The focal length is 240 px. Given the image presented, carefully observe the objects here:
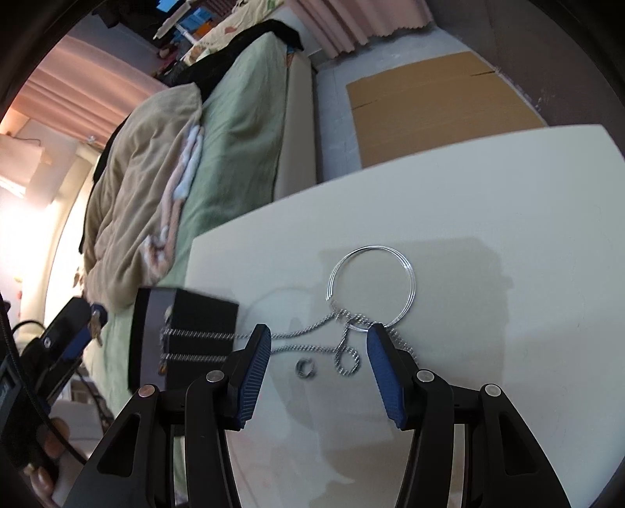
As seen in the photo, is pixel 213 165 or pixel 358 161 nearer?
pixel 213 165

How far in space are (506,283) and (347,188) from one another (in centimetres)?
12.1

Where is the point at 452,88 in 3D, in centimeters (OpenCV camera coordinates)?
(50.8, -67.0, 59.4)

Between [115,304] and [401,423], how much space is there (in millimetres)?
446

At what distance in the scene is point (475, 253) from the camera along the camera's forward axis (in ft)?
0.348

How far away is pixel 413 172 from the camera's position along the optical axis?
138 millimetres

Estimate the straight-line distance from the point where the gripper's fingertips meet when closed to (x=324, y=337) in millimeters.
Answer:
15

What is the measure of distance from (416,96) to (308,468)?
1034 mm

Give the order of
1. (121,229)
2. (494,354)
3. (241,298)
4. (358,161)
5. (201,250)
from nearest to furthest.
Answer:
1. (494,354)
2. (241,298)
3. (201,250)
4. (121,229)
5. (358,161)

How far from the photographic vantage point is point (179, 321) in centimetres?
14.3

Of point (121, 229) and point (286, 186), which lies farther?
point (286, 186)

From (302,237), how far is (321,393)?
10.7cm

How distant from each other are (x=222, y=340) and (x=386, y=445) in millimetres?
139

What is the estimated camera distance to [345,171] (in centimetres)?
76.0

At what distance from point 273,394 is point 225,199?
0.305 m

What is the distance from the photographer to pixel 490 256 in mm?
101

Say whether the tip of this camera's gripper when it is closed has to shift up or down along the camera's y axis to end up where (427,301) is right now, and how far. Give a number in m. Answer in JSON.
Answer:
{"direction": "up", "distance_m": 0.020}

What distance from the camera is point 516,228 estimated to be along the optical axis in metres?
0.094

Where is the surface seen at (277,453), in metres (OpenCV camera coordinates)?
(-0.028, 0.132, 0.133)

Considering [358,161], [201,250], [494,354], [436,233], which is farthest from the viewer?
[358,161]

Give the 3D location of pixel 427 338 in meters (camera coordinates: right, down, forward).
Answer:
(0.057, 0.036, 0.110)

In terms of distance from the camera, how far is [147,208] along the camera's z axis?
345 millimetres

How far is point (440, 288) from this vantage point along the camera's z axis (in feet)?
0.372

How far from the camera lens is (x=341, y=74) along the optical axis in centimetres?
96.0

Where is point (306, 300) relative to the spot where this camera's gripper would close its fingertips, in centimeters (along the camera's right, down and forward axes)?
(-0.8, -1.6, 2.8)

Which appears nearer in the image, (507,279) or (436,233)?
(507,279)

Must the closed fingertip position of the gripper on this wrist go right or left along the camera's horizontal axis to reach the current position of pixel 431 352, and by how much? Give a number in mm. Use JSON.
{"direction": "right", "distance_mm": 57}
